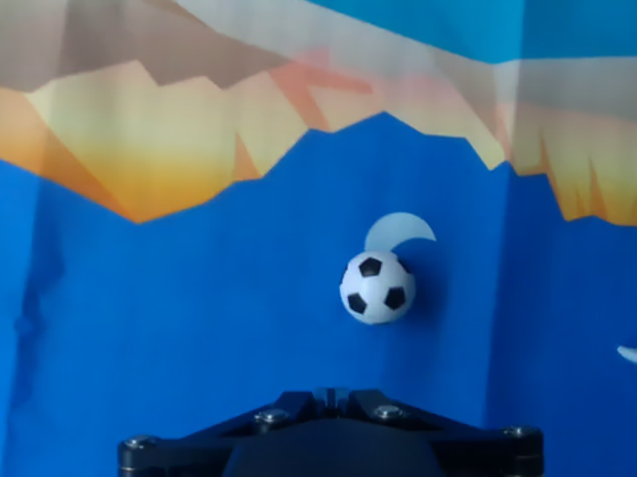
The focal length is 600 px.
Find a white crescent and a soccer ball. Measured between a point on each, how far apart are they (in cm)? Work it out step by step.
White crescent: at (398, 227), depth ≈ 30.1 cm
Soccer ball: at (378, 282), depth ≈ 27.4 cm
Gap in the image plane ≈ 2.8 cm
Depth gap = 30.1 − 27.4 = 2.7 cm
Total distance = √(gap in the image plane² + depth gap²) = √(2.8² + 2.7²) = 3.9 cm
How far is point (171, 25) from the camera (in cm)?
30.4
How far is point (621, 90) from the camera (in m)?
0.302
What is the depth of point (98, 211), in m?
0.301
